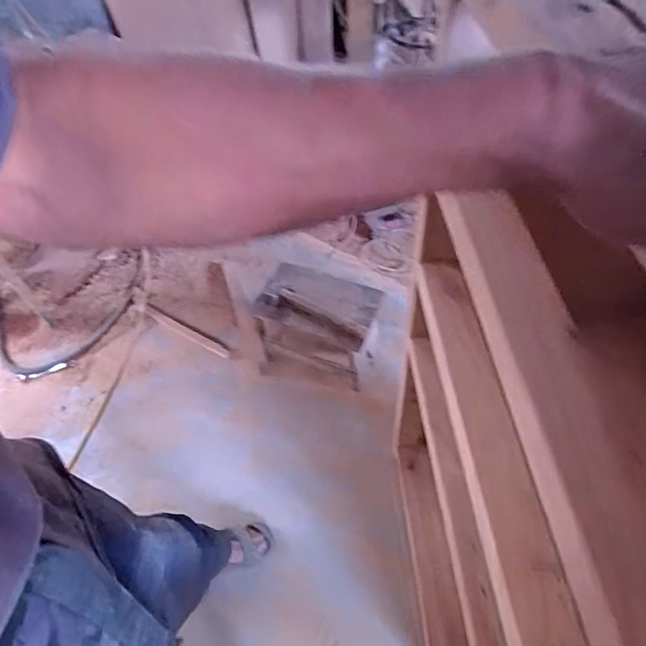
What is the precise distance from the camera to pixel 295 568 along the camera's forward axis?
1.231 meters

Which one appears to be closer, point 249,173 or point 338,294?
point 249,173

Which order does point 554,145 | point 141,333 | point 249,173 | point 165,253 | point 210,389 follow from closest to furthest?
1. point 554,145
2. point 249,173
3. point 210,389
4. point 141,333
5. point 165,253

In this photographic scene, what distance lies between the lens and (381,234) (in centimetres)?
211.7

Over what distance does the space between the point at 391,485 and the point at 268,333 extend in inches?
22.88

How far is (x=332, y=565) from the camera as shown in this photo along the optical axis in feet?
4.025

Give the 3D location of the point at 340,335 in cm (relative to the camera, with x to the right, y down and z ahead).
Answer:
(4.9, 3.5, 128.7)

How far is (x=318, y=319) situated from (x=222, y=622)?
83.0 cm

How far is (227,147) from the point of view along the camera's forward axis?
18.9 cm

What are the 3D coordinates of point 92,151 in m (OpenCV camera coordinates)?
(-0.099, -0.073, 0.194)

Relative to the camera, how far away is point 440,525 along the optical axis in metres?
1.175

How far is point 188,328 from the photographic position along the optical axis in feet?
5.576

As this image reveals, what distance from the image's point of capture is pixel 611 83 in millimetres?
149

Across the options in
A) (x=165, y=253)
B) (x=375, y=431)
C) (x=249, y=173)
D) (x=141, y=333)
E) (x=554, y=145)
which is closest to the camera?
(x=554, y=145)

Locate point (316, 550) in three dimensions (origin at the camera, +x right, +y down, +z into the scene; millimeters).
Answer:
(-17, 633, 1257)

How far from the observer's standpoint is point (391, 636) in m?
1.095

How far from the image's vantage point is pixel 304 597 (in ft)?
3.882

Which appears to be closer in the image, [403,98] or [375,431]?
[403,98]

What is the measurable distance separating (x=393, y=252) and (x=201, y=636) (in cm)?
161.3

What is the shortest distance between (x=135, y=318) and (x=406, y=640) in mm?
1361

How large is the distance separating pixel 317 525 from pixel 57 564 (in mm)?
1082

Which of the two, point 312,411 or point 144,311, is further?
point 144,311

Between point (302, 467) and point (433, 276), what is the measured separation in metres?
0.905
